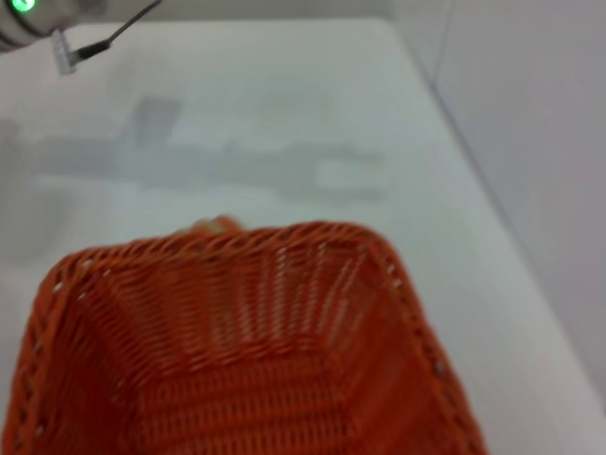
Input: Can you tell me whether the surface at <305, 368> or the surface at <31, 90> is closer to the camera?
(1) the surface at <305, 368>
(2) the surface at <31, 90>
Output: 1
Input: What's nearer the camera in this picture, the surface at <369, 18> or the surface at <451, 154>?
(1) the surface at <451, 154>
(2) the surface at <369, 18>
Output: 1
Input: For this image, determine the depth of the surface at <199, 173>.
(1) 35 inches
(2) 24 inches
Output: 2
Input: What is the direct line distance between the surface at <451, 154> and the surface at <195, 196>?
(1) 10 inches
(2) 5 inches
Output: 1
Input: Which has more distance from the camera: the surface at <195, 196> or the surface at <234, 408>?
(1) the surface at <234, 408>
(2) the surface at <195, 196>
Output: 2
